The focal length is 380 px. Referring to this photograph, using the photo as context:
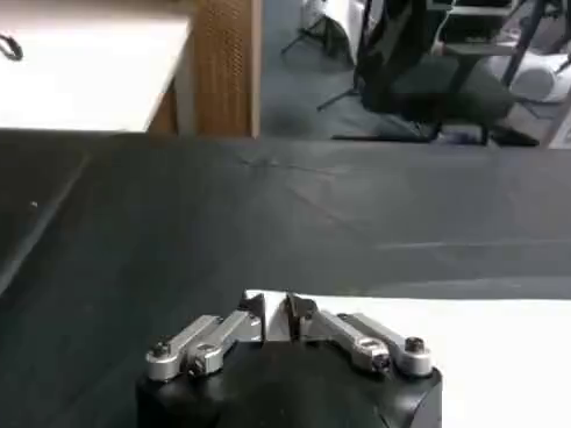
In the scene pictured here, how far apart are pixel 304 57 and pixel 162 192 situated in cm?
316.7

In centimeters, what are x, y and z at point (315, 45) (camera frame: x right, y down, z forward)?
(26.1, -149.0, 342.3)

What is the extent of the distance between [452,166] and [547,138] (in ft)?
5.695

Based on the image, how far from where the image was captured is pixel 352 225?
0.299 m

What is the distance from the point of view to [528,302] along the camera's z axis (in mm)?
253

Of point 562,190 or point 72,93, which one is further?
point 72,93

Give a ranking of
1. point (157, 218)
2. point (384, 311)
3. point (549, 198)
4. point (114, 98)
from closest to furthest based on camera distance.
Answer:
point (384, 311)
point (157, 218)
point (549, 198)
point (114, 98)

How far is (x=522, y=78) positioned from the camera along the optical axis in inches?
102.35

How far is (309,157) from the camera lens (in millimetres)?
365

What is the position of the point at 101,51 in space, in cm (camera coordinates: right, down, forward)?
(-29.7, -26.2, 59.6)

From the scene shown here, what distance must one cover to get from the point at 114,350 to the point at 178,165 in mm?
182

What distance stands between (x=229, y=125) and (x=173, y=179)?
659 mm

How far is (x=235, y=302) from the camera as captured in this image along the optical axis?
9.25 inches

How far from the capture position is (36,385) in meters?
0.185

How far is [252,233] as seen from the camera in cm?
28.3

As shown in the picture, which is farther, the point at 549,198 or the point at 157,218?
the point at 549,198

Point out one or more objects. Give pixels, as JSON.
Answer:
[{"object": "white cloth", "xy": [516, 348]}]

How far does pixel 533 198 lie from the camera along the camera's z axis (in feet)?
1.121
